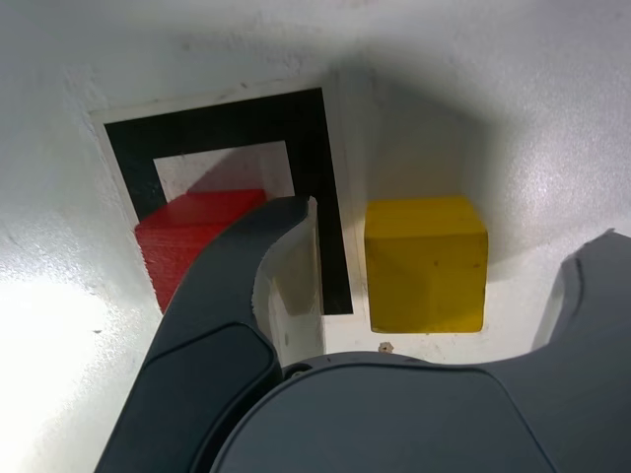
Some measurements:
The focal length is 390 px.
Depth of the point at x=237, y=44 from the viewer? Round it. 0.15 m.
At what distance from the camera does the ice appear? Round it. This photo doesn't show any ice.
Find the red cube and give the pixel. x=191, y=237
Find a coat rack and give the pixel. The camera can't see the coat rack from here.
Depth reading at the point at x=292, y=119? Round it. 0.16 m.
